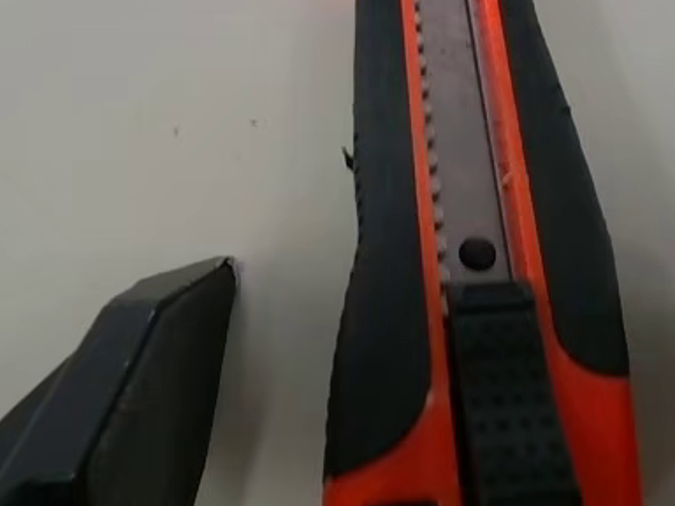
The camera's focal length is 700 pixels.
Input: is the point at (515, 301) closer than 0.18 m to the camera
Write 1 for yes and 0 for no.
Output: 1
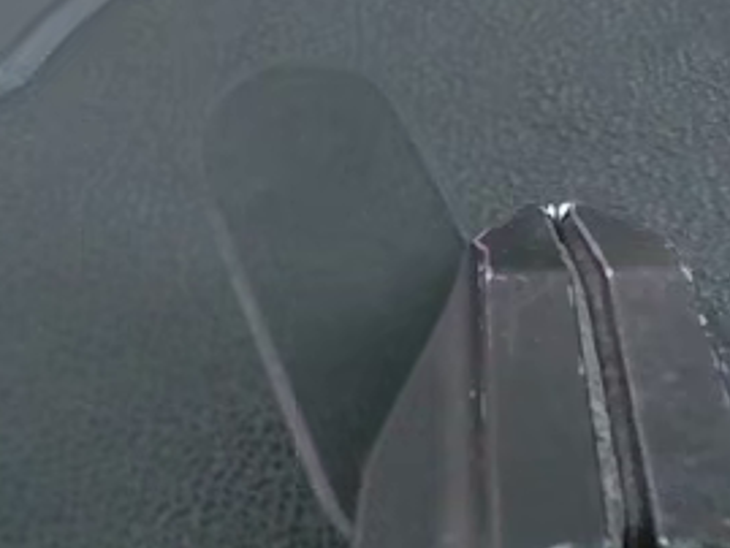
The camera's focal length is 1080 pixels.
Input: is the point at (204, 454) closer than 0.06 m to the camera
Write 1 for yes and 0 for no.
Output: 0
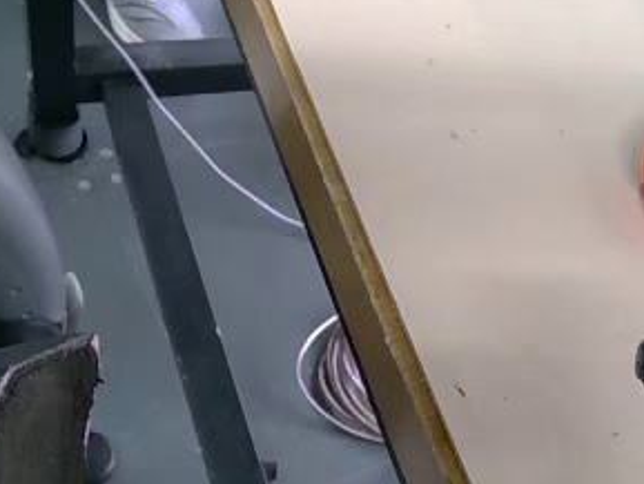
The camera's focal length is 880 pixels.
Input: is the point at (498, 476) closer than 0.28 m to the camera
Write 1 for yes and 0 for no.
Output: 1
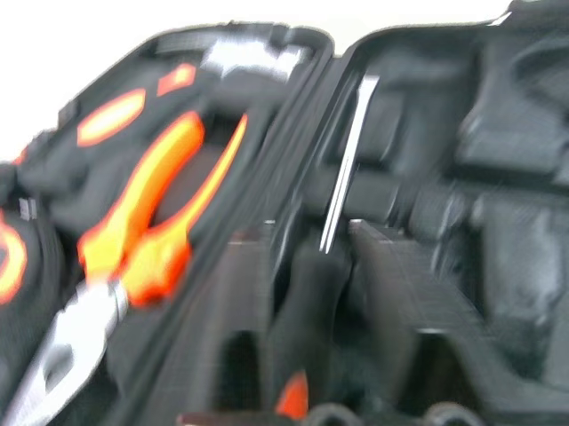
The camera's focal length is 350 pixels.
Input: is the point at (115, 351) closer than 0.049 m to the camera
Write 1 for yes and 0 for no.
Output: 0
